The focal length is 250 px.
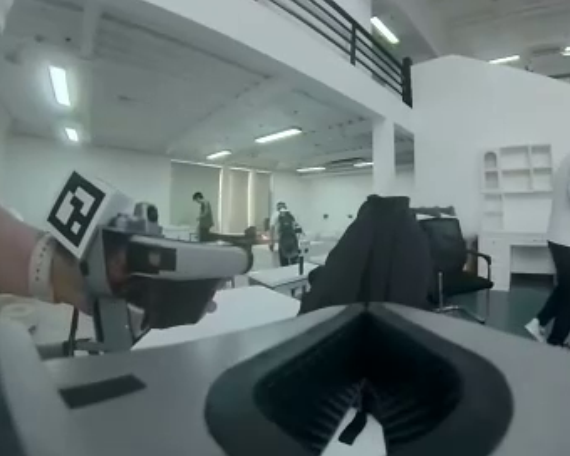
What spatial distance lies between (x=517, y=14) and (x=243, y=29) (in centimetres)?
597.6

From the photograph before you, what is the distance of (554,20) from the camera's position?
2.090 meters

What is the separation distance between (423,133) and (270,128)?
2.403 meters

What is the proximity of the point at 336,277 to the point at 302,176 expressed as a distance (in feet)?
15.923

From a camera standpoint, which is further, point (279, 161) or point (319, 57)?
point (279, 161)

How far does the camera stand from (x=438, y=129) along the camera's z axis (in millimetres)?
2918

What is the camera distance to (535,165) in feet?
6.595

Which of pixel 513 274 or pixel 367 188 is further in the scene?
pixel 367 188

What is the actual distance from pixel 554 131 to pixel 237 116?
437.5cm

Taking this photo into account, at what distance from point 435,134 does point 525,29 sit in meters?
4.016

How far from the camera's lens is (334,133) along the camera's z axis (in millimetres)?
3788

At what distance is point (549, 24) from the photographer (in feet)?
7.238

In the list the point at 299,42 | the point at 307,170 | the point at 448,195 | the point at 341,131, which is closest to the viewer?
the point at 299,42

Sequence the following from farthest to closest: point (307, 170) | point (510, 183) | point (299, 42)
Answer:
1. point (307, 170)
2. point (510, 183)
3. point (299, 42)

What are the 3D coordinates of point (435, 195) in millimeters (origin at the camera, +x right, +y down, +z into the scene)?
(2048, -394, 3065)

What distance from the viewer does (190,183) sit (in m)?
5.772

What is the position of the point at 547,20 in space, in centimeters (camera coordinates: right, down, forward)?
(524.2, -424.7, 220.1)

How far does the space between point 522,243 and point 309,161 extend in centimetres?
395.1

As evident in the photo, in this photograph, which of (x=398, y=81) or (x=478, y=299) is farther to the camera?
(x=398, y=81)

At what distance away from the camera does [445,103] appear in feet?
9.173

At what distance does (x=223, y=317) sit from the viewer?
864mm

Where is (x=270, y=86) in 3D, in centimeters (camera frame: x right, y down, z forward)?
(-23.7, -155.9, 263.5)

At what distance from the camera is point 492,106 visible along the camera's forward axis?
231.6 centimetres
